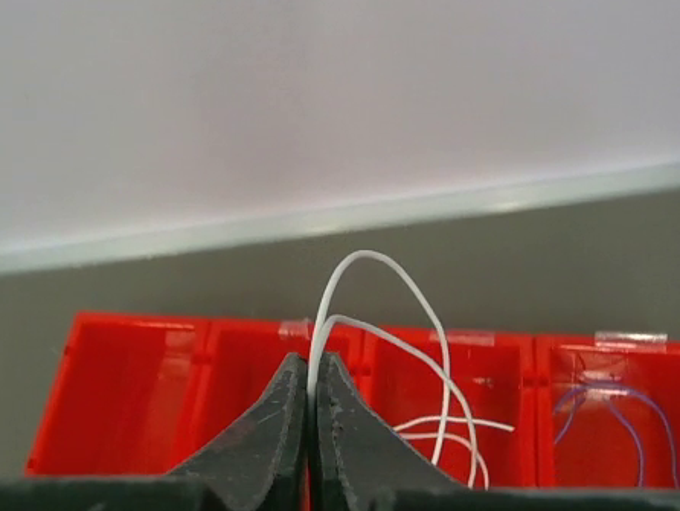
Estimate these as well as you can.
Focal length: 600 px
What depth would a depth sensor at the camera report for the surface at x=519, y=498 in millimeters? 33
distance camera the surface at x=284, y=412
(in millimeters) 101
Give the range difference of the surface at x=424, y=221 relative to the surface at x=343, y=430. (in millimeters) 481
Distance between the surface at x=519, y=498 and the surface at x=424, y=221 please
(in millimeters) 547
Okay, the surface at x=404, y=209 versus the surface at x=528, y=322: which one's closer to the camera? surface at x=528, y=322
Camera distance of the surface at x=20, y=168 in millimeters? 533
